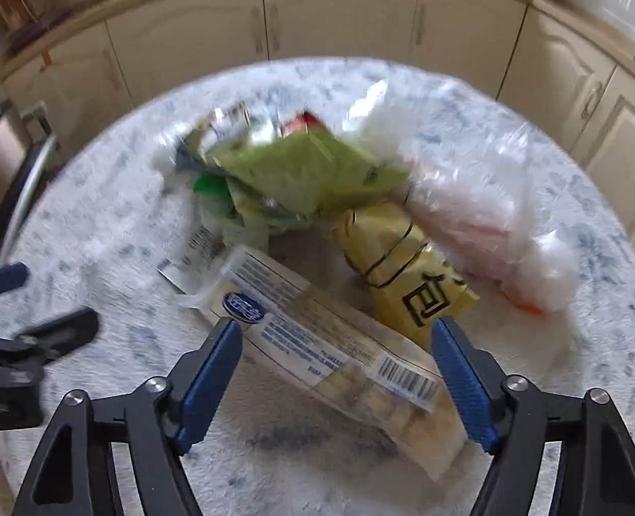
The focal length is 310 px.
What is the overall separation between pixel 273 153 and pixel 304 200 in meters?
0.02

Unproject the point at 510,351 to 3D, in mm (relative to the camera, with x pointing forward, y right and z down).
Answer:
(142, 104, 53)

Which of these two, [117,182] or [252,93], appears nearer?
[117,182]

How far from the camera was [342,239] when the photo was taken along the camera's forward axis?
133 mm

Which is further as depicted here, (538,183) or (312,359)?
(538,183)

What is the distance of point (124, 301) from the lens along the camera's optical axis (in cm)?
16.4

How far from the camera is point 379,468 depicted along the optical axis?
11.9 centimetres

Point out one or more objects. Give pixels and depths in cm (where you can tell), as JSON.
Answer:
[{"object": "long clear cracker packet", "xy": [343, 350]}, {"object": "round table", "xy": [595, 261], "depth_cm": 16.5}, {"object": "yellow bag", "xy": [409, 270], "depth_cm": 12.6}]

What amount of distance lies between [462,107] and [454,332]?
9.94 inches

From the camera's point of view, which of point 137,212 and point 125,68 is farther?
point 125,68

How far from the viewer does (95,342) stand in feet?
0.49

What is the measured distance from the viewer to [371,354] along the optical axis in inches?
4.50

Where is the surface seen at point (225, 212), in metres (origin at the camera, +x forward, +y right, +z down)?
(0.158, -0.048, -0.023)

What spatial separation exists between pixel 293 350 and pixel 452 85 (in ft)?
1.01

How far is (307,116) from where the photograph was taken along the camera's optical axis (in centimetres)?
21.1

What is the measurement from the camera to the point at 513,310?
15.4cm

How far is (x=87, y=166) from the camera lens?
0.23m

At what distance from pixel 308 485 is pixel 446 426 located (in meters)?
0.07
